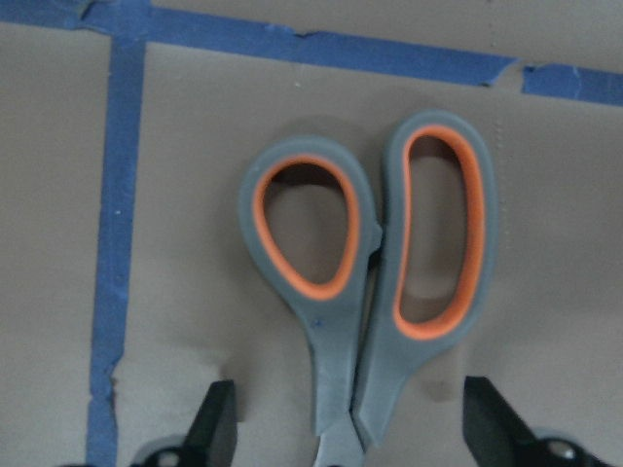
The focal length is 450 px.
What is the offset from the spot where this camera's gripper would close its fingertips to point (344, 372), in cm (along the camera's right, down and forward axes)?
(-0.2, -1.5, -1.9)

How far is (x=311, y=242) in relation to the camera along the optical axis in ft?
0.47

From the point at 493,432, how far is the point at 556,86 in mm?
105

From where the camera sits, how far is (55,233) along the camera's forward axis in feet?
0.45

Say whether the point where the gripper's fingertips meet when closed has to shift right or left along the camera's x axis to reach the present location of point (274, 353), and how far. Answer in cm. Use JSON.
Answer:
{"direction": "left", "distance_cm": 2.5}

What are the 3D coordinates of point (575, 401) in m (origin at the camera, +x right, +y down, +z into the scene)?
(0.090, 0.058, 0.155)

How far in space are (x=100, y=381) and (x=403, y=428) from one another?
101mm

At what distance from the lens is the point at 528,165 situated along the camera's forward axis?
0.14 metres

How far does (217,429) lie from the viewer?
0.404 ft

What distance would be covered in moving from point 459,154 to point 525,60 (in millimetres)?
35

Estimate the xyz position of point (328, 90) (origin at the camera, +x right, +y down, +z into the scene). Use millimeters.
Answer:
(5, -43, 137)

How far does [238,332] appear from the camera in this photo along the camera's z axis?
145 millimetres

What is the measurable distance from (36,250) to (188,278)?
0.153 feet

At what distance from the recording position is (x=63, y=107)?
0.437 ft

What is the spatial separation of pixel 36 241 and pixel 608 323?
18.7 centimetres

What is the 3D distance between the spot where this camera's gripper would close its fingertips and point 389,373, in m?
0.03

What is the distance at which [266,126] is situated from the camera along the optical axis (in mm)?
138

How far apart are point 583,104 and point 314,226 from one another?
93 mm

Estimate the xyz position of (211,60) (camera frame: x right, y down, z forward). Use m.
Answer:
(-0.030, -0.051, 0.134)

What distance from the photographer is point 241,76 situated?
0.14m

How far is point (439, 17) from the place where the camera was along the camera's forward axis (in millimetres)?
136
